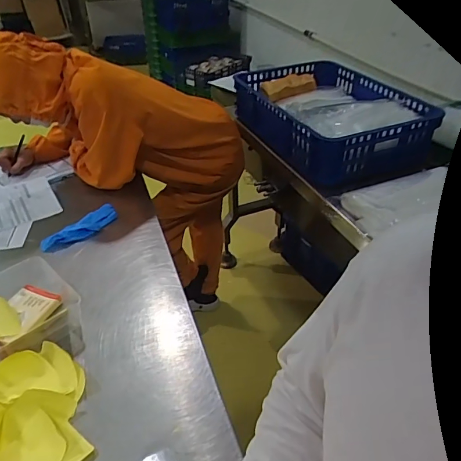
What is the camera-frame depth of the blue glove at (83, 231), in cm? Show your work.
Opposite edges: (43, 252), (115, 210)
True size across the line of sight ≈ 20.8 cm
Size in the image = √((115 - 43)² + (252 - 210)²) = 83 px
Focal length ≈ 420 px
Distance from the camera = focal length · true size / size in the image = 420 · 20.8 / 83 = 105.3 cm
